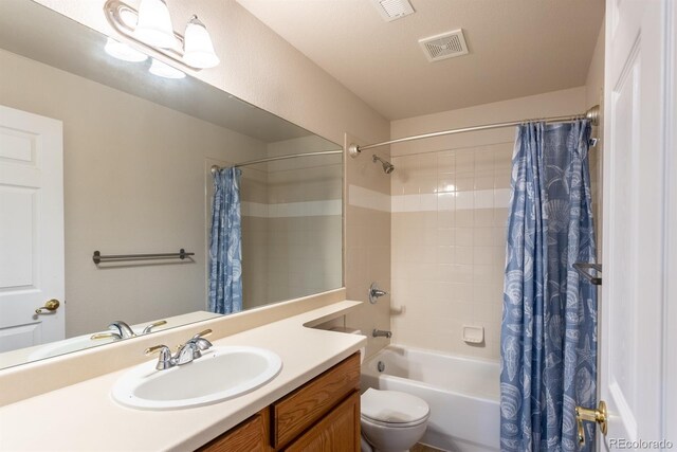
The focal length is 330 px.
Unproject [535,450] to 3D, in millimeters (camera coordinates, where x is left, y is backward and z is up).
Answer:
(-1136, -1881, -1292)

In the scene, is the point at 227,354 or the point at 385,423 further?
the point at 385,423

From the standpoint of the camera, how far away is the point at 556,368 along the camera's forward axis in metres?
1.87

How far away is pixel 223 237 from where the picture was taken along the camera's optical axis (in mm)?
1496

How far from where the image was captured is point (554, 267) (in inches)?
77.7

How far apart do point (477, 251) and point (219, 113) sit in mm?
2171

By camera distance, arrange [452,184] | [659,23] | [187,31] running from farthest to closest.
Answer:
[452,184]
[187,31]
[659,23]

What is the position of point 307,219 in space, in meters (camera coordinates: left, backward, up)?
(0.20, -2.06, 0.04)

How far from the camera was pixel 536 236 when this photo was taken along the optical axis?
1948mm

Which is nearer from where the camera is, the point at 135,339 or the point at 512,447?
the point at 135,339

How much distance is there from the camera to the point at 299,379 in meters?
1.00

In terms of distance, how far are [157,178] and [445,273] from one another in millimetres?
2298

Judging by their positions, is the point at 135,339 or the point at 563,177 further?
the point at 563,177

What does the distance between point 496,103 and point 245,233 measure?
2.25m

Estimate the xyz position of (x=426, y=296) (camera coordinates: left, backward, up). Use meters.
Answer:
(-0.77, -2.85, -0.62)

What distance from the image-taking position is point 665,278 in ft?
1.38

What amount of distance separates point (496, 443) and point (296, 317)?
4.67ft

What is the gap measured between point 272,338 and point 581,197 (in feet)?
5.97

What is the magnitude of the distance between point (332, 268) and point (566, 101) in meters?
2.10

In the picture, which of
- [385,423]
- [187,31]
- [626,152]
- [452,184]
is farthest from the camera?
[452,184]

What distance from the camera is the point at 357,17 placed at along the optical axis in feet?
5.24

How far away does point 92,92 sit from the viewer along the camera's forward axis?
40.8 inches

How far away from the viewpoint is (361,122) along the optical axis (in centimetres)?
255
